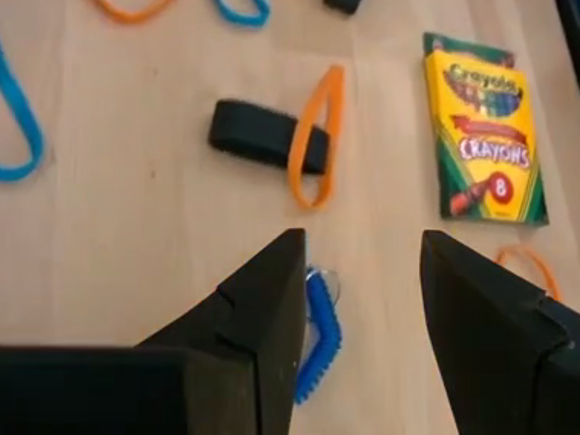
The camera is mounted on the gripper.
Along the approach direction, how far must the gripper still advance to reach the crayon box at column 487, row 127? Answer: About 176 mm.
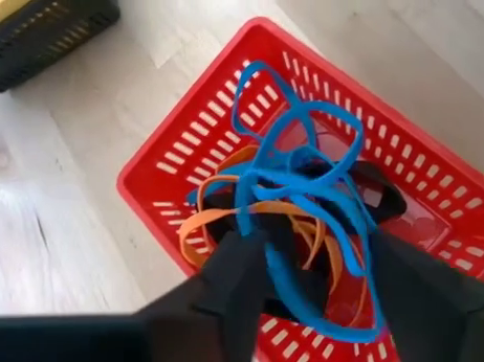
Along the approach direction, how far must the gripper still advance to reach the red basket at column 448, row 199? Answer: About 52 mm.
